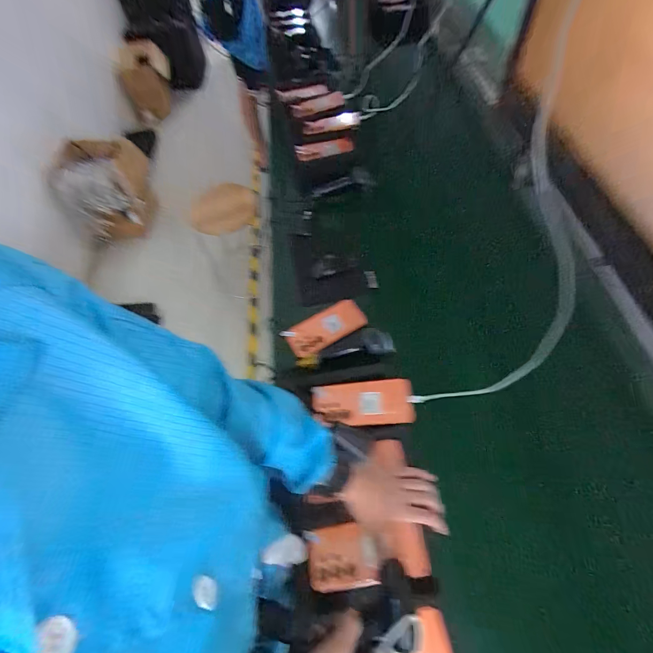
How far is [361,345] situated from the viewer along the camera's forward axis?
651 mm

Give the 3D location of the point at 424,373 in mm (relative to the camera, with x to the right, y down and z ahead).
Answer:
(262, 127, 875)

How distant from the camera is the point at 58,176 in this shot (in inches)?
61.36

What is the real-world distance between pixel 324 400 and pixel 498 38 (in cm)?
54.1

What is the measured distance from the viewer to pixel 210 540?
10.09 inches

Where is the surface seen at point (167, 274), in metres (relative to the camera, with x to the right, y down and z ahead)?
(-0.854, -0.277, 1.748)

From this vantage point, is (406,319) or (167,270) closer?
(406,319)

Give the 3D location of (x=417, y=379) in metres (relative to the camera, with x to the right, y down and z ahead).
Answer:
(0.244, 0.142, 0.878)

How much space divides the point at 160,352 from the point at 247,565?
218 millimetres

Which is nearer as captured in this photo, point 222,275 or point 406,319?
point 406,319

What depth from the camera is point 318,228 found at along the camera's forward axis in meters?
0.864

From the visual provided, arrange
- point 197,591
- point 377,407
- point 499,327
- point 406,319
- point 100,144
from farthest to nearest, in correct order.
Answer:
1. point 100,144
2. point 406,319
3. point 499,327
4. point 377,407
5. point 197,591

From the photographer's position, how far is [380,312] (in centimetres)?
82.6

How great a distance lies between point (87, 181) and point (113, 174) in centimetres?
11.8

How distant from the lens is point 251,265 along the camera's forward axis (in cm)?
172.1

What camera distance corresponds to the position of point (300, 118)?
1.144m

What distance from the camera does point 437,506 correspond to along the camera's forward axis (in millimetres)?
490

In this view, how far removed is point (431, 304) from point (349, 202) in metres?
0.352

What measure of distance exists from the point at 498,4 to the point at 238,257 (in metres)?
1.571

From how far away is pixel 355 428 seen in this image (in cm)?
57.7

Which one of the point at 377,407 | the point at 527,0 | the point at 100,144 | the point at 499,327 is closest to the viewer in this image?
the point at 527,0

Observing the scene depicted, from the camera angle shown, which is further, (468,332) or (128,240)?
(128,240)

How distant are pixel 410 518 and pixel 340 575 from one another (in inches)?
5.28
